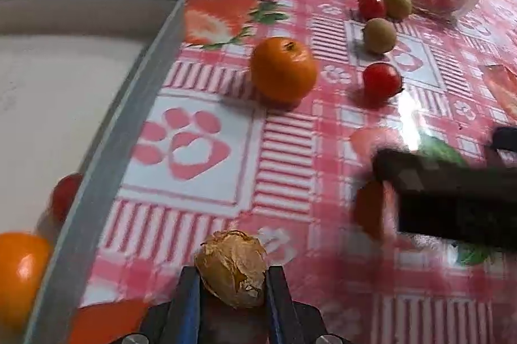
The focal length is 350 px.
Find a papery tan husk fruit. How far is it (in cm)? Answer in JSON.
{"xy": [231, 267], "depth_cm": 10.8}
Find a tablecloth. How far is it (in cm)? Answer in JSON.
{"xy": [287, 150], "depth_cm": 16.8}
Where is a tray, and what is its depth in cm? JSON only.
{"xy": [128, 94], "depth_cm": 13.4}
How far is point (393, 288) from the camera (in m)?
0.132
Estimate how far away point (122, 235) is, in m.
0.139
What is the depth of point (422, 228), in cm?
10.3
